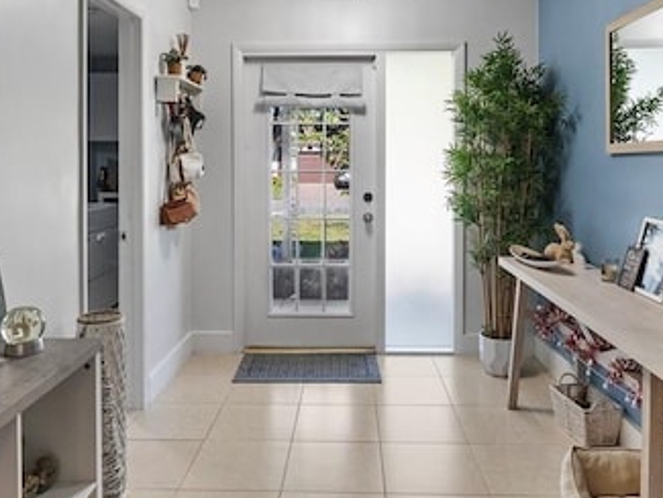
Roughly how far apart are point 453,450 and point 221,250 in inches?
81.9

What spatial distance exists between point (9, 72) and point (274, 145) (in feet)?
8.21

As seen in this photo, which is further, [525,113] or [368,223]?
[368,223]

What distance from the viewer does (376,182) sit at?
437 centimetres

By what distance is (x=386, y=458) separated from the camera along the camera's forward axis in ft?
9.44

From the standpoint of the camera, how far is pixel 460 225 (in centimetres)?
424

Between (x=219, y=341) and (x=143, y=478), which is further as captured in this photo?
(x=219, y=341)

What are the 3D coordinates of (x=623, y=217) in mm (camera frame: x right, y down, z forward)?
(1379, -158, 2964)

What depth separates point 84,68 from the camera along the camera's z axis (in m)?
2.51

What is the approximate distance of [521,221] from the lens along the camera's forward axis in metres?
3.88

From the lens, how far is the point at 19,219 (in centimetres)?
205

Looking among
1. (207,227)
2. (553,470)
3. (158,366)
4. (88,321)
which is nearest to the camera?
(88,321)

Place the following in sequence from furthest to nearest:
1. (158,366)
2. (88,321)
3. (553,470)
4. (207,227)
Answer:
(207,227) → (158,366) → (553,470) → (88,321)

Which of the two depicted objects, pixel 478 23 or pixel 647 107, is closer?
pixel 647 107

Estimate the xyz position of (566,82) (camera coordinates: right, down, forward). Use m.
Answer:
(1.39, -0.99, 3.63)

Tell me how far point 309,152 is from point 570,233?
1.80 m

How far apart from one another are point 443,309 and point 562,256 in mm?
1389

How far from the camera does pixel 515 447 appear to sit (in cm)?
298

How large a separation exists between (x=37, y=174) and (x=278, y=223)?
7.80 ft

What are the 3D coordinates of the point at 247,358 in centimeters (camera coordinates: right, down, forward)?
(-56, 71, 433)

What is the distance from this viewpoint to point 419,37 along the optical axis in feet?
13.4

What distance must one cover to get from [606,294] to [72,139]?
2217 millimetres

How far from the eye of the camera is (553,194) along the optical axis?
12.9 feet
